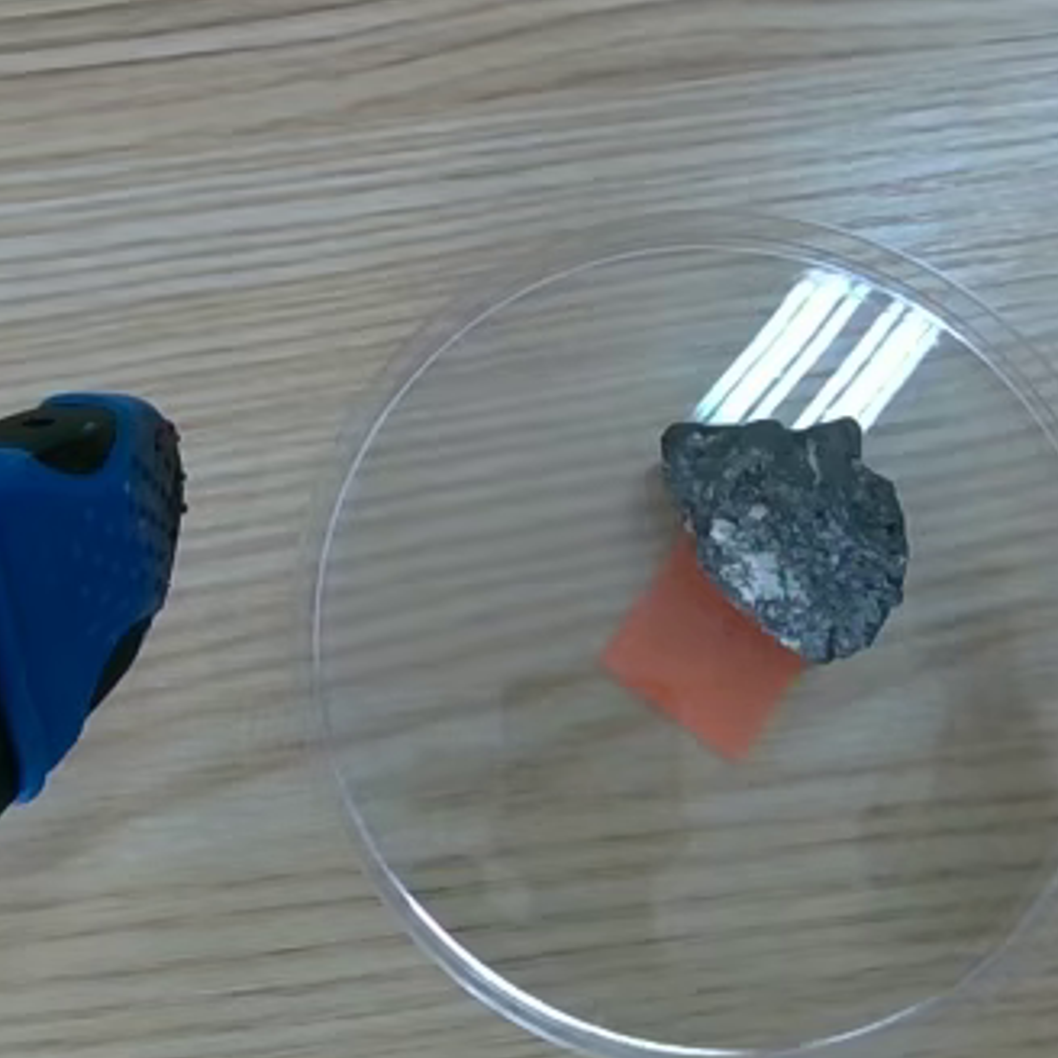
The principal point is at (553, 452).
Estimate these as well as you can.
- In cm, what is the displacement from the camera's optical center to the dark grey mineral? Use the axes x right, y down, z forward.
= (2.7, 0.8, 14.0)
